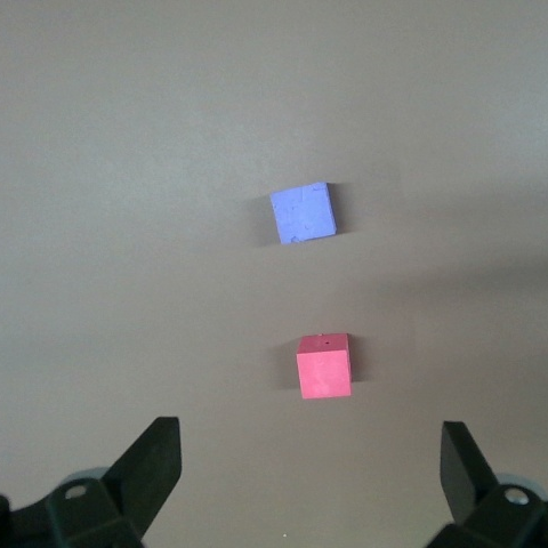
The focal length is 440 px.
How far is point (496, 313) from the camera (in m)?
0.570
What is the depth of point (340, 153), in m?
0.533
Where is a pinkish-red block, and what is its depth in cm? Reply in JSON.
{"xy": [324, 364], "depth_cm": 52.9}
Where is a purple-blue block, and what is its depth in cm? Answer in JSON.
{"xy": [304, 214], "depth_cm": 49.0}
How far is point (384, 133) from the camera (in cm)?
52.7
